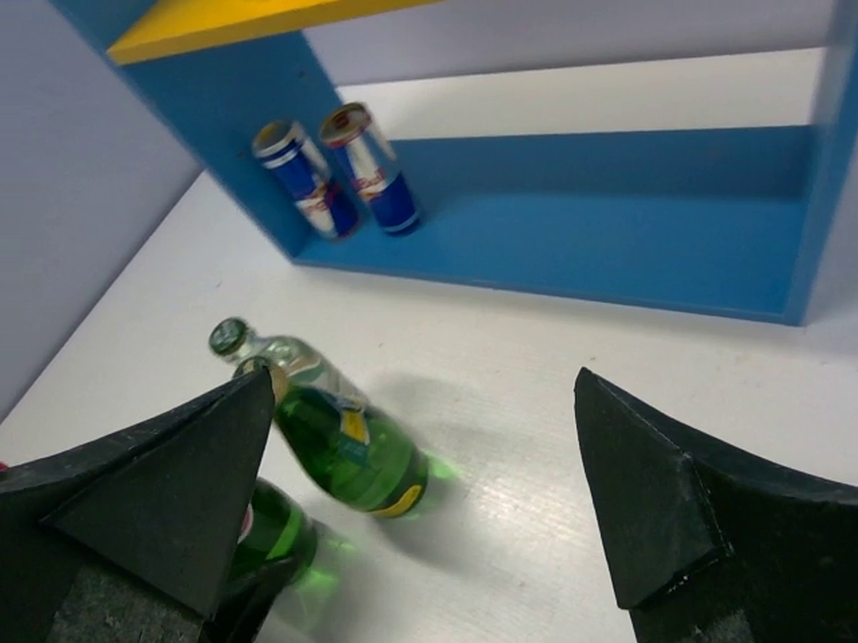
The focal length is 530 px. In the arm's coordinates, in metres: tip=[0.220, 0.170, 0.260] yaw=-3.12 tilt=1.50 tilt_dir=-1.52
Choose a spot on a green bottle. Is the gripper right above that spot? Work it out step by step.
Green bottle: pixel (350, 448)
Going straight down, the gripper lands at: (583, 556)
Error right in the image ≈ -0.120 m
Error up in the image ≈ 0.054 m
Image right, in the arm's axes = (cos(yaw), sin(yaw)) = (cos(-3.12), sin(-3.12)) = (-1.000, -0.022)
Image up, in the arm's axes = (-sin(yaw), cos(yaw)) = (0.022, -1.000)
Move = error right × image right + error up × image up = -0.120 × (-1.000, -0.022) + 0.054 × (0.022, -1.000) = (0.121, -0.051) m
New position = tip + move = (0.220, 0.170) + (0.121, -0.051) = (0.341, 0.119) m
Length of the move = √(0.121² + (-0.051)²) = 0.131 m
Lined up (within 0.02 m)? 0.131 ≥ 0.02, so no
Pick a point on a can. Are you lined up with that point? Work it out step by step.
Can: pixel (358, 146)
Going straight down, the gripper lands at: (583, 556)
Error right in the image ≈ -0.129 m
Error up in the image ≈ 0.329 m
Image right, in the arm's axes = (cos(yaw), sin(yaw)) = (cos(-3.12), sin(-3.12)) = (-1.000, -0.022)
Image up, in the arm's axes = (-sin(yaw), cos(yaw)) = (0.022, -1.000)
Move = error right × image right + error up × image up = -0.129 × (-1.000, -0.022) + 0.329 × (0.022, -1.000) = (0.136, -0.326) m
New position = tip + move = (0.220, 0.170) + (0.136, -0.326) = (0.356, -0.156) m
Length of the move = √(0.136² + (-0.326)²) = 0.353 m
Lined up (within 0.02 m)? 0.353 ≥ 0.02, so no
